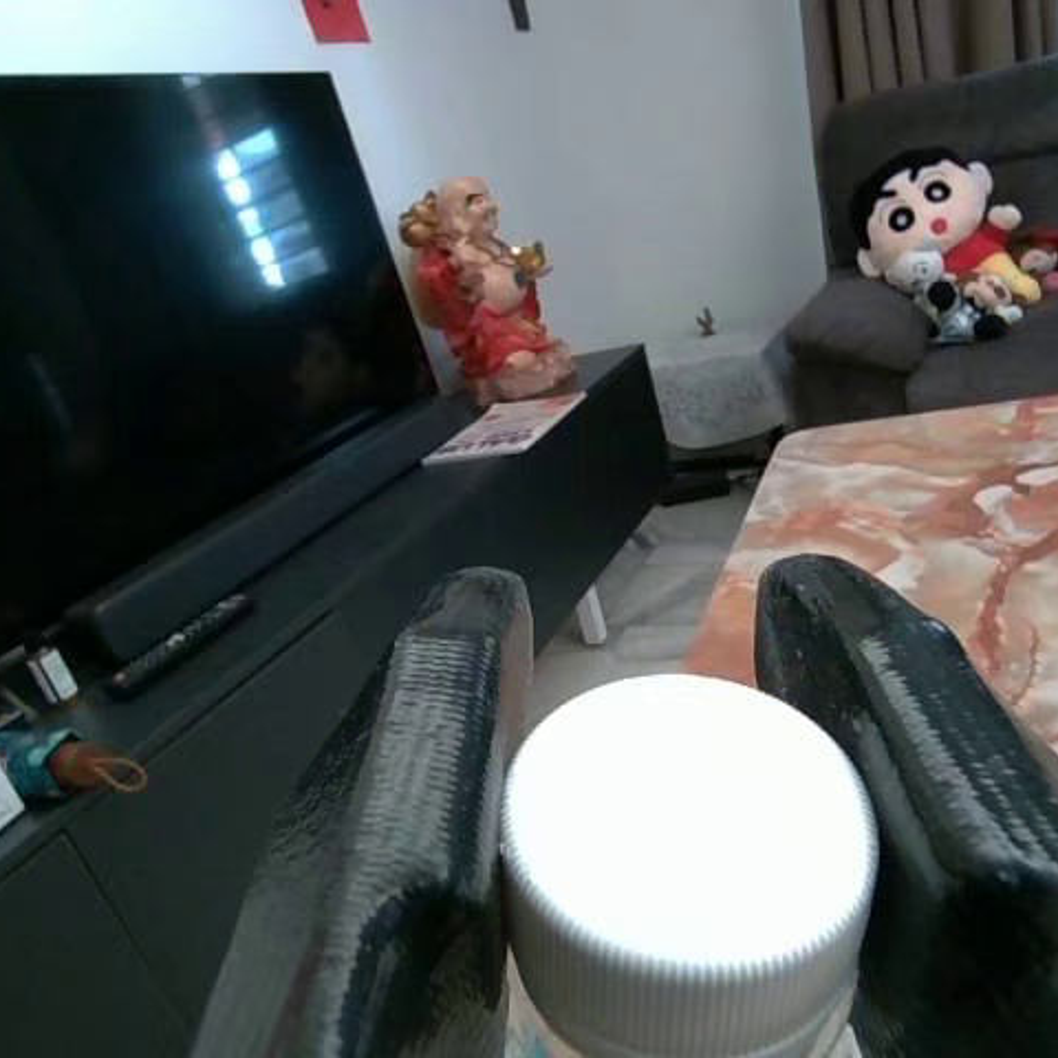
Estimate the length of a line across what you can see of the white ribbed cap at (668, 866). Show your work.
Physical size ≈ 2.5 cm
Edge pixels: (505, 866), (873, 866)
Size in pixels = 873 - 505 = 368 px
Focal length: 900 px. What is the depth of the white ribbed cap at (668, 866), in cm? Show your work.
Distance = focal length × physical size / size in pixels = 900 × 2.5 / 368 = 6.1 cm
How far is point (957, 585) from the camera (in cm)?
43.0
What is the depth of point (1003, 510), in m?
0.487
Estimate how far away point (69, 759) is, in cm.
76.2
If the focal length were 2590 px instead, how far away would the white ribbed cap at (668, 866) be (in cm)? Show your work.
Distance = focal length × physical size / size in pixels = 2590 × 2.5 / 368 = 17.6 cm
